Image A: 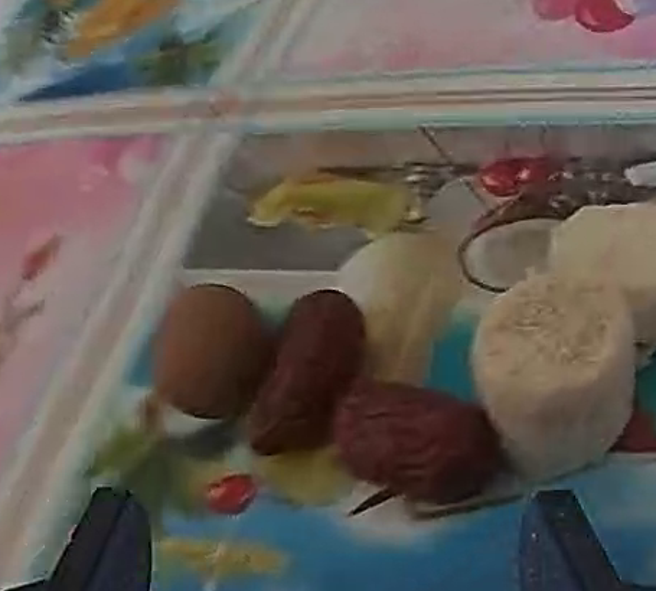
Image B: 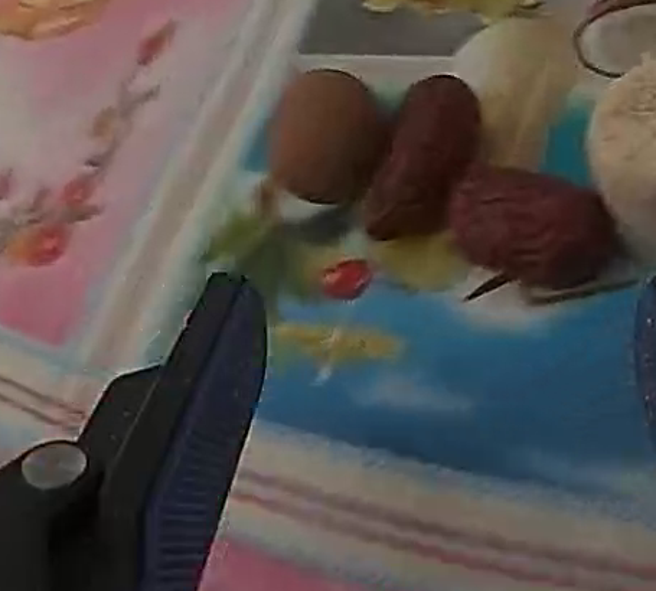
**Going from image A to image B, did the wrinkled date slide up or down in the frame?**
up

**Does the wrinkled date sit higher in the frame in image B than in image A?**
yes

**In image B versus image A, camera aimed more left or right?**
left

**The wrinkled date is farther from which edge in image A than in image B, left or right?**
right

